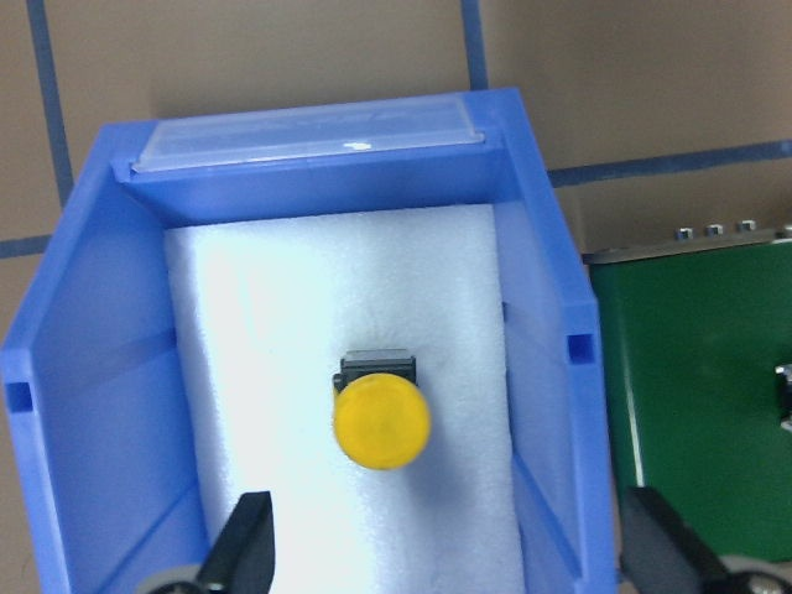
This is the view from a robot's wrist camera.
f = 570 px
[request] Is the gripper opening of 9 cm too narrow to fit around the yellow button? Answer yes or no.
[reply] No
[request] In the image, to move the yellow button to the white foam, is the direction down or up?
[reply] Up
